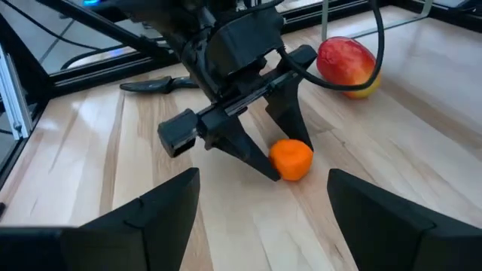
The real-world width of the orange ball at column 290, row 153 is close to four centimetres.
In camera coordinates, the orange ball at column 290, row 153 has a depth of twenty-three centimetres.
